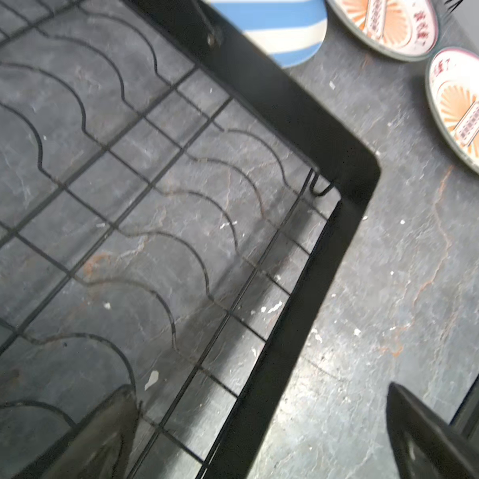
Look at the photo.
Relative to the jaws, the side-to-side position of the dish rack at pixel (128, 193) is 3.8 inches left.
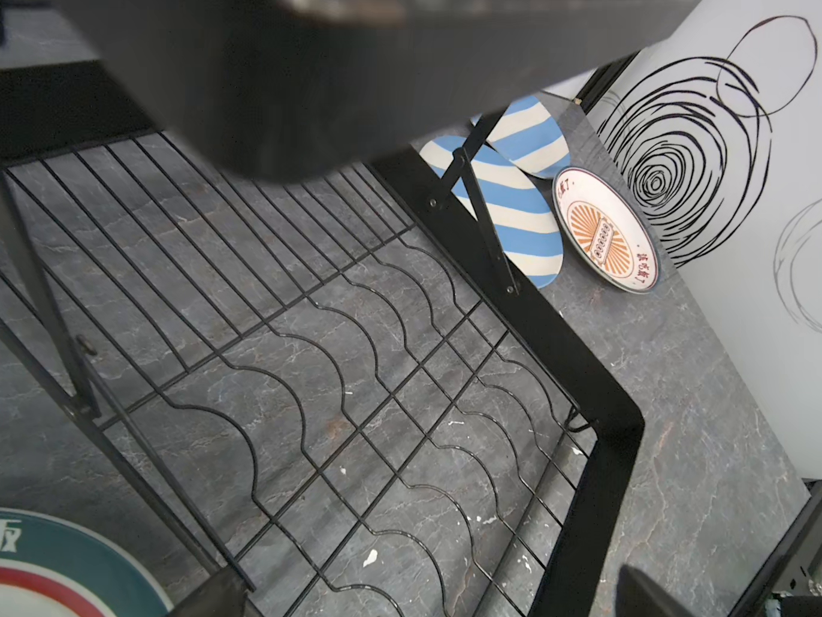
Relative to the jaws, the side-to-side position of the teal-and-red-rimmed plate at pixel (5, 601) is 7.1 inches left.
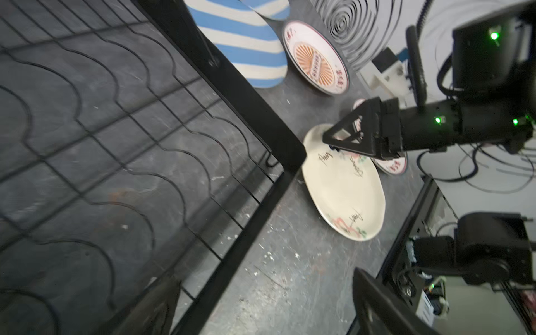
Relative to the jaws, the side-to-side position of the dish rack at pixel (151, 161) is 4.8 inches left.
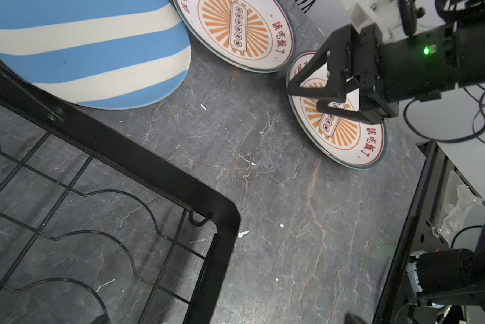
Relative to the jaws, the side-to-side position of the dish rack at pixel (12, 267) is 6.1 inches left.
